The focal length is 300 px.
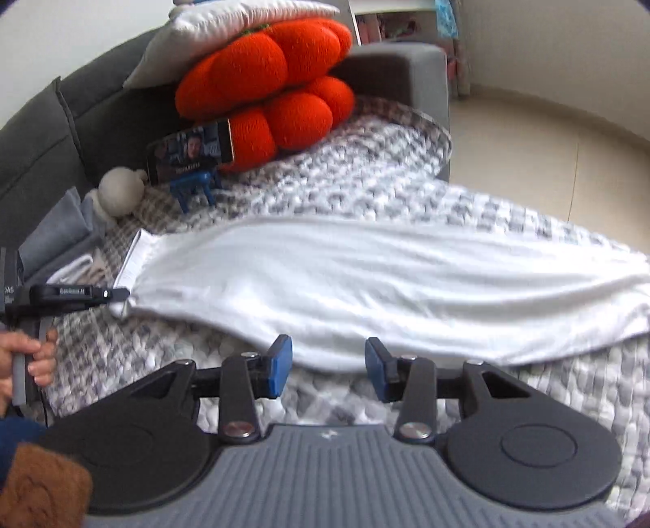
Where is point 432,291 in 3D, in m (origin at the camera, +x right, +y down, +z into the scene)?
(0.089, 0.018, 0.243)

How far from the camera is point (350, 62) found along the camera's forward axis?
535 millimetres

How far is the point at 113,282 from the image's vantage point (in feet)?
1.35

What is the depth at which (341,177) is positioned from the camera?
0.41 meters

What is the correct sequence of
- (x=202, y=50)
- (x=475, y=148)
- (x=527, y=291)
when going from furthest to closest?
(x=475, y=148), (x=202, y=50), (x=527, y=291)

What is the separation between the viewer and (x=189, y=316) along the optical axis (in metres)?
0.28

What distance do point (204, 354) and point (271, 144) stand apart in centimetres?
35.9

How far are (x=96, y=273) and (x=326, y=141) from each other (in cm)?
48.3

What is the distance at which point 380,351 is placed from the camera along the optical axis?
11.4 centimetres

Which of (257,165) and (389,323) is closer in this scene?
(389,323)

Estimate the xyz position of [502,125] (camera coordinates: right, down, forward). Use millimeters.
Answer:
(934, -762, 1265)

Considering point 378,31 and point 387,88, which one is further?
point 378,31

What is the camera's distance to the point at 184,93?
0.43m

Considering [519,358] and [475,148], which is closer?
[519,358]

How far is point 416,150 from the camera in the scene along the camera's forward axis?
524mm

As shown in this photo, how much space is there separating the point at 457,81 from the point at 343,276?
1.92 meters

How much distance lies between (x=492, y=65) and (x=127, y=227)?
206.4cm

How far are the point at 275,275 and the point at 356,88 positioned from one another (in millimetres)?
506

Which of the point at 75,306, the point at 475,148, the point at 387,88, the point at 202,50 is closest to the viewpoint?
the point at 75,306

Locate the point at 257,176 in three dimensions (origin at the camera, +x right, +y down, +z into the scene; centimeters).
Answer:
(-11.5, -15.5, 48.2)

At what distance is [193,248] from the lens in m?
0.37

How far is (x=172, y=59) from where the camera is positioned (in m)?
0.41

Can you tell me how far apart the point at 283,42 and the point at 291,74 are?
0.06m
